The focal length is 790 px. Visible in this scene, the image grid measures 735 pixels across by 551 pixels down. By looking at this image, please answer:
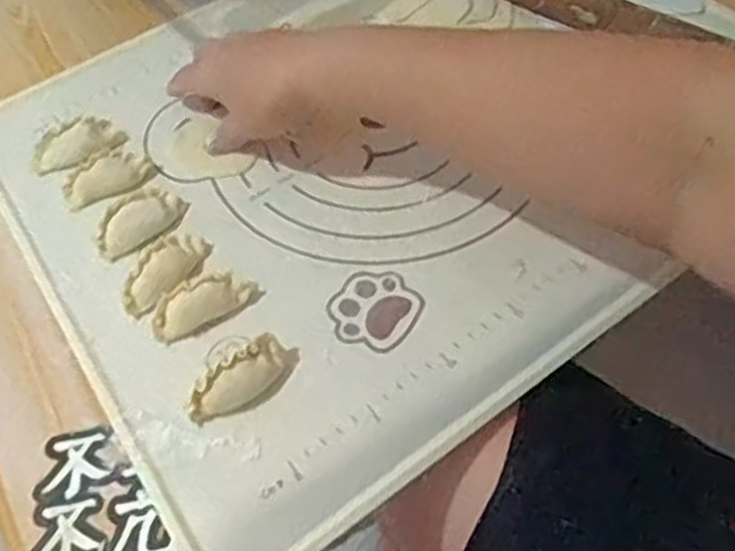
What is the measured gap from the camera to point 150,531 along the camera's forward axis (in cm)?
38.4

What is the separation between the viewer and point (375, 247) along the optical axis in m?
0.467

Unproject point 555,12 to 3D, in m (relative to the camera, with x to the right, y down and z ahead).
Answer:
(0.138, -0.194, 0.569)

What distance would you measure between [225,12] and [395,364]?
343 mm

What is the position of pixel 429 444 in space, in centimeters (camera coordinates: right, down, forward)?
(2.9, 8.0, 40.4)

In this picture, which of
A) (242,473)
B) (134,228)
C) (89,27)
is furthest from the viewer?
(89,27)

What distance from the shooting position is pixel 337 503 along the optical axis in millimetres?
393

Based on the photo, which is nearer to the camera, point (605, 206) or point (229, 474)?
point (605, 206)

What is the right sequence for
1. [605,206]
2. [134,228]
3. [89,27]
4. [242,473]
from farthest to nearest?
1. [89,27]
2. [134,228]
3. [242,473]
4. [605,206]

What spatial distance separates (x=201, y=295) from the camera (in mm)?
437

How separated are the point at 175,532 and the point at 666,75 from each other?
0.297 m

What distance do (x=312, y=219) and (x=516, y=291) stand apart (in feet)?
0.423

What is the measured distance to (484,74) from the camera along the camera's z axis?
368 millimetres

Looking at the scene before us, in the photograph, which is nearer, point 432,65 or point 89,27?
point 432,65

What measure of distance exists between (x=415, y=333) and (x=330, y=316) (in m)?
0.048

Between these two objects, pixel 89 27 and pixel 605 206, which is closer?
pixel 605 206

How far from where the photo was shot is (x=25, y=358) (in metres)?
0.440

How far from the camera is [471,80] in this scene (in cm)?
37.2

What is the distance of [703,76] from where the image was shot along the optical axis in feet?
1.045

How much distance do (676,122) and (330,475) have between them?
8.83 inches

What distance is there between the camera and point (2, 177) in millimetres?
524

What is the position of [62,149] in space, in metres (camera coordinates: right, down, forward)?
(-0.207, -0.086, 0.517)

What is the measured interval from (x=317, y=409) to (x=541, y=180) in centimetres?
15.9
